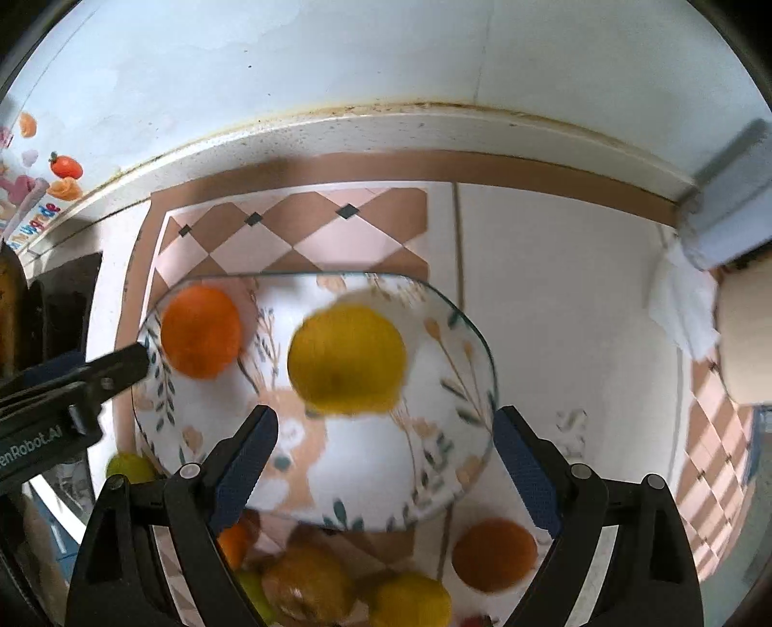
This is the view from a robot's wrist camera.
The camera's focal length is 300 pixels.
> Tell me the width of the yellow fruit at (347,360) in the real world. Report lengths in centimetres. Roughly is fine.
6cm
> depth from camera for the yellow fruit at (347,360)
Report lengths in centimetres. Roughly is fine.
13cm
> Distance of the dark orange at (199,325) from the lens? Report lengths in centimetres. Roughly is fine.
15cm
> What's the distance between the yellow fruit at (347,360) and the dark orange at (199,325)? Report lengths in centimetres. Roughly is fine.
10cm
